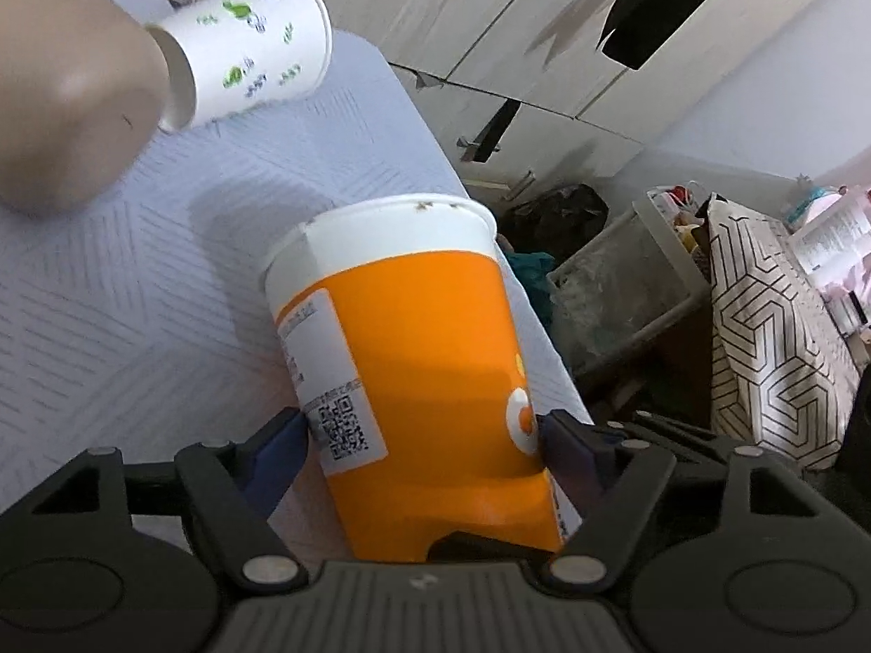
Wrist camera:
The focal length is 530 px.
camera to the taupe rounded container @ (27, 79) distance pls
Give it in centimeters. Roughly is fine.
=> 11 centimeters
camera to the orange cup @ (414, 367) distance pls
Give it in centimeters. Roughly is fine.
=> 13 centimeters
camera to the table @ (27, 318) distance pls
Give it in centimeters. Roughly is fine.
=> 14 centimeters
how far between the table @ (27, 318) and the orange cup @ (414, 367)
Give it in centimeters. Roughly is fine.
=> 13 centimeters
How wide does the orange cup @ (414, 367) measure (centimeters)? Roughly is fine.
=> 6 centimeters
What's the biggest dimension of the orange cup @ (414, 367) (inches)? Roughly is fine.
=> 4 inches
